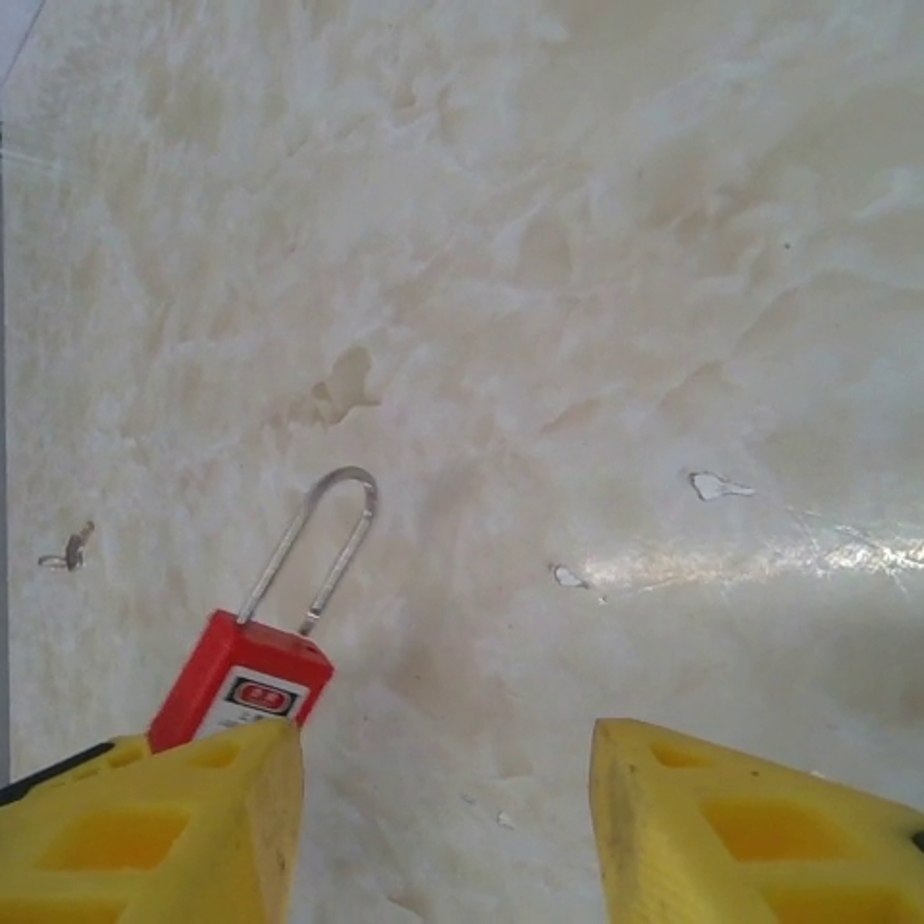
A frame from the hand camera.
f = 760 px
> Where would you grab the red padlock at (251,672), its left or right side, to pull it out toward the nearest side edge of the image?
left
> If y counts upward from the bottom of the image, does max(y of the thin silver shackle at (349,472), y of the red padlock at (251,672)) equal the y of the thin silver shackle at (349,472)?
yes
